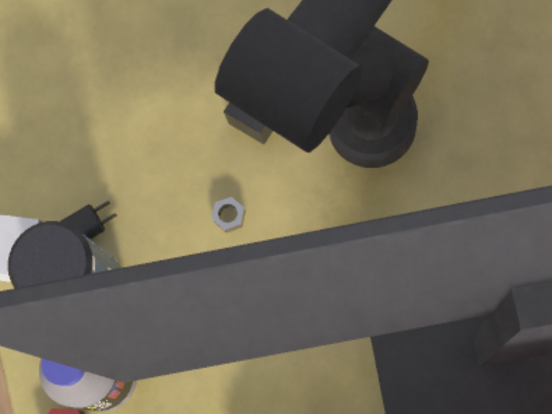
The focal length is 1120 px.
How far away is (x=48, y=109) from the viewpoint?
1.01 metres

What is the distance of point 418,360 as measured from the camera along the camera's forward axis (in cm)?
92.1

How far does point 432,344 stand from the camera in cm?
92.3

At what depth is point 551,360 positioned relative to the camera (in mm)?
912

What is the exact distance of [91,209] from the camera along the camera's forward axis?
0.97m

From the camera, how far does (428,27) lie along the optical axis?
3.260 feet

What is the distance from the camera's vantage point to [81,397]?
848 mm

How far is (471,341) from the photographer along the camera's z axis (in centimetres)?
92.0
